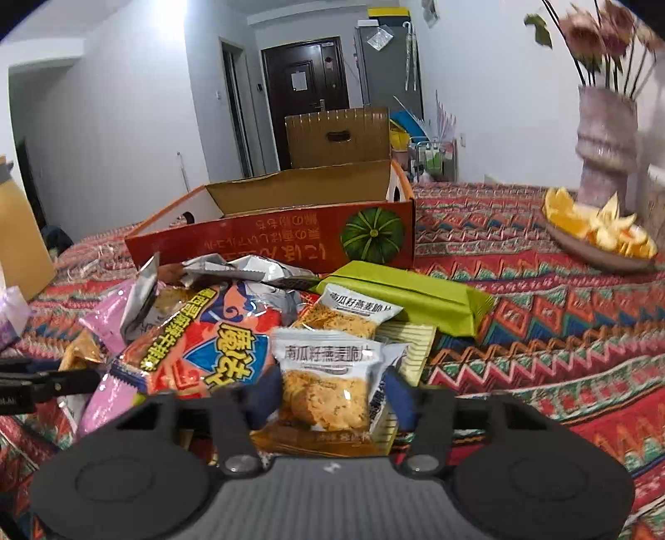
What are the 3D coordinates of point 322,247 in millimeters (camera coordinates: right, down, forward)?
(-11, -49, 290)

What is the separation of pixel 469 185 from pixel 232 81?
11.975ft

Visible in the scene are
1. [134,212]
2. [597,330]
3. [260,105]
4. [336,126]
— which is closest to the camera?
[597,330]

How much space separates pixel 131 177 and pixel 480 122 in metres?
3.072

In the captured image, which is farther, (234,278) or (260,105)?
(260,105)

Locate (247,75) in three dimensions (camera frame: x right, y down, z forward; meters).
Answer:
(-1.150, -2.974, 3.185)

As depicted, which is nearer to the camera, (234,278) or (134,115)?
(234,278)

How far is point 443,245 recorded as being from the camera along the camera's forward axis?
330 mm

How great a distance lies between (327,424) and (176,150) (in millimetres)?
2993

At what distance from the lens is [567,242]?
0.883ft

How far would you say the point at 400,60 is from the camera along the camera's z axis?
7.035 feet

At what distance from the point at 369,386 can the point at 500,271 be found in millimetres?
201

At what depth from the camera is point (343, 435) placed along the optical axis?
0.129 meters

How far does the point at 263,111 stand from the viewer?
3.831 meters

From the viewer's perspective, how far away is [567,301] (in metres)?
0.218

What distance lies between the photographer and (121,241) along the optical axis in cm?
54.3

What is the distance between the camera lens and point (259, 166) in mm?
3830
